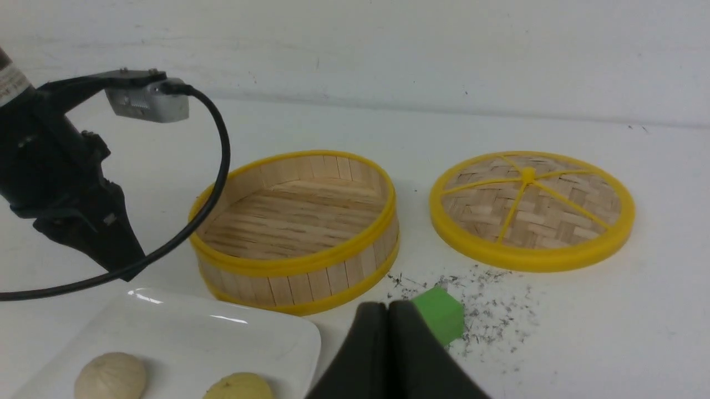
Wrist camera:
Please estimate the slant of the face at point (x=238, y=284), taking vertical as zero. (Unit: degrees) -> 1
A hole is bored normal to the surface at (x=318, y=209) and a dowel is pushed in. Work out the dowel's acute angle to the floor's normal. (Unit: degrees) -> 4
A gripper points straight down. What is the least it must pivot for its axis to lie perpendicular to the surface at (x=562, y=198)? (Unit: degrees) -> 9
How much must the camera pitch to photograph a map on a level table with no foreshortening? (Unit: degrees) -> 58
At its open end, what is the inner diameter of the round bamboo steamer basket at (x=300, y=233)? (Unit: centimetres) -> 20.6
